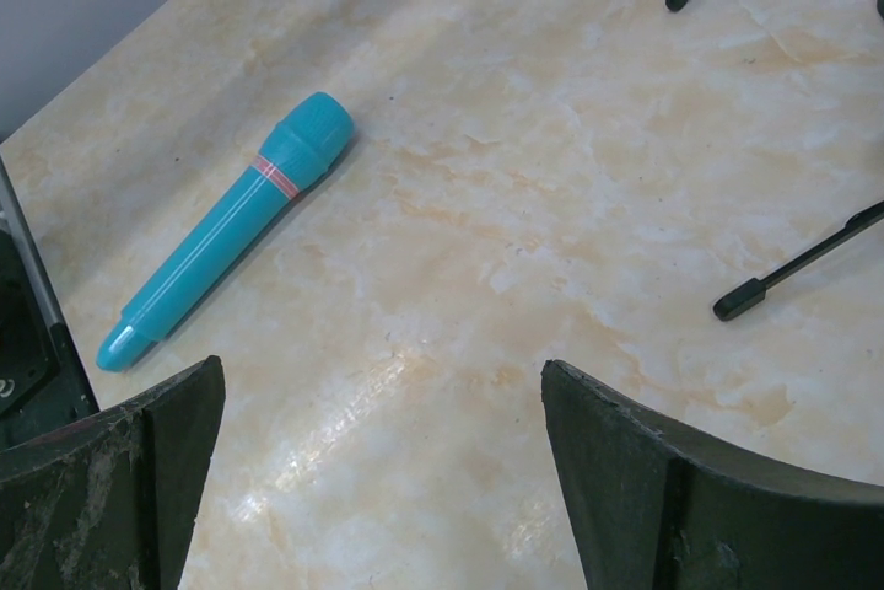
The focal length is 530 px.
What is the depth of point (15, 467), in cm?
7.6
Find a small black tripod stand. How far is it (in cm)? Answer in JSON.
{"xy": [745, 301], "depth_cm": 23.6}
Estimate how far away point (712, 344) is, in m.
0.24
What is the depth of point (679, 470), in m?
0.08
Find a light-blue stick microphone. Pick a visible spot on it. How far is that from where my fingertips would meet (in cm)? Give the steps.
Where the fingertips would meet: pixel (382, 372), depth ≈ 14.9 cm
Light-blue stick microphone: pixel (307, 140), depth ≈ 34.9 cm
Ahead = object depth - fingertip depth = 34.9 - 14.9 = 20.0 cm
Right of the fingertips ≈ -5.5 cm
Down from the fingertips ≈ -12.4 cm
Straight-line distance = √(ahead² + right² + down²) = √(20.0² + (-5.5)² + (-12.4)²) = 24.2 cm
